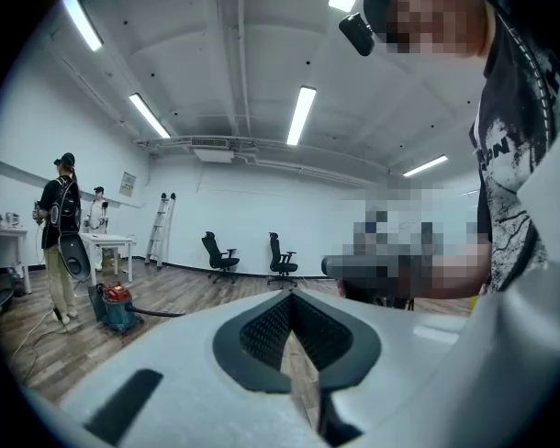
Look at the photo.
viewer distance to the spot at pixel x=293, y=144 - 2.359 metres.
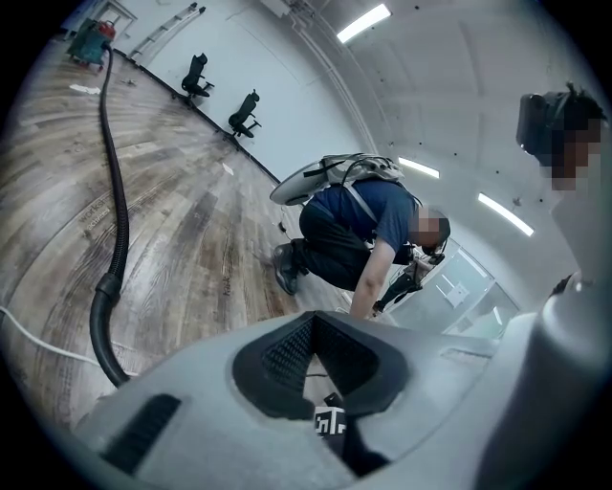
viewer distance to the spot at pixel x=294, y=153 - 3.315 metres.
